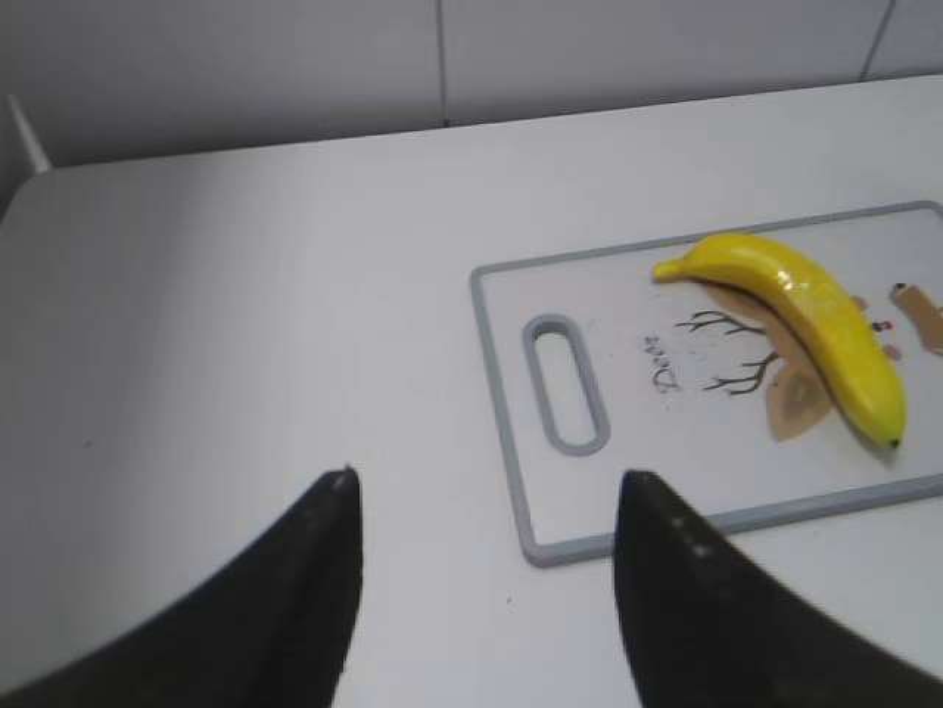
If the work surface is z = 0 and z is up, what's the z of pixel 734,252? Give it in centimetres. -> About 3.4 cm
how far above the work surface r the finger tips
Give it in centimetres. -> About 27.2 cm
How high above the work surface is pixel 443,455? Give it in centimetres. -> About 0.0 cm
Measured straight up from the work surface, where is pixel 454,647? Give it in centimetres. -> About 0.0 cm
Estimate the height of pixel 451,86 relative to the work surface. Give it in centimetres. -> About 3.0 cm
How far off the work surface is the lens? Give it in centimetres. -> About 38.4 cm
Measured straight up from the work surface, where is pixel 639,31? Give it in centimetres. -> About 6.4 cm
